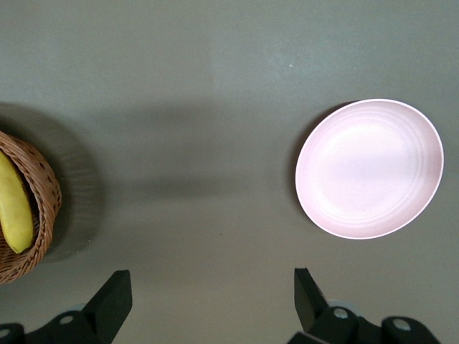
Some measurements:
In this photo, the way the yellow banana must go, left or right, to reach the pink plate seen at column 370, row 165 is right.
The side of the image the wicker basket seen at column 37, row 172 must move toward to reach the pink plate seen at column 370, row 165 is the right.
Vertical direction of the pink plate seen at column 370, row 165 from the yellow banana in the frame: up
